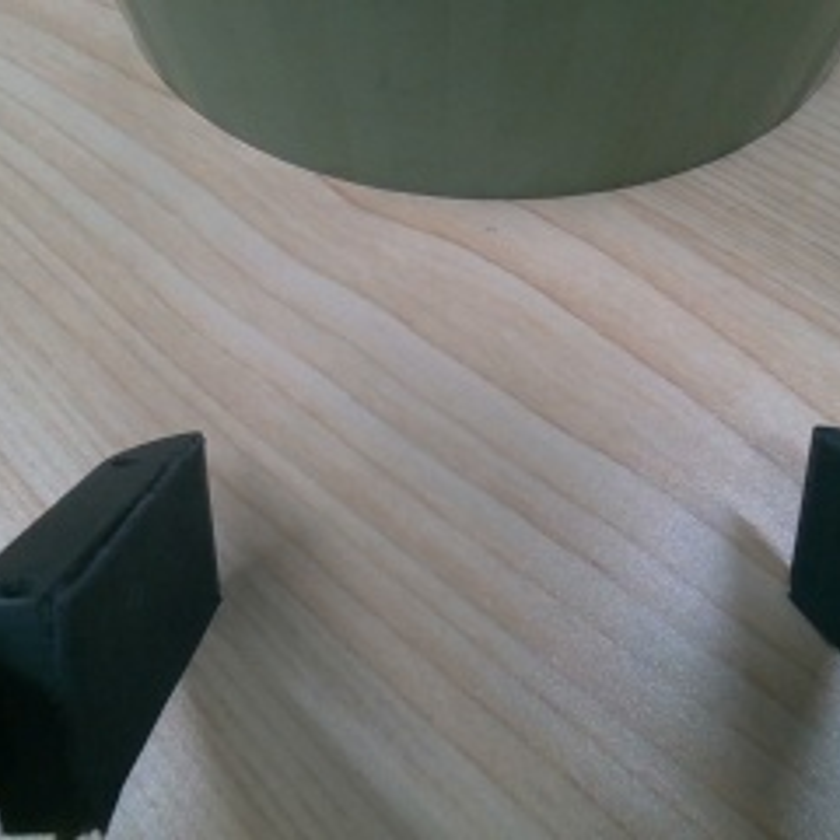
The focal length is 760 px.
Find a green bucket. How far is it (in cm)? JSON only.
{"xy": [491, 89], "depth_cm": 10.0}
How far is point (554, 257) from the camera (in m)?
0.130
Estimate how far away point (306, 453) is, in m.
0.112
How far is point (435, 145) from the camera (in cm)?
11.6
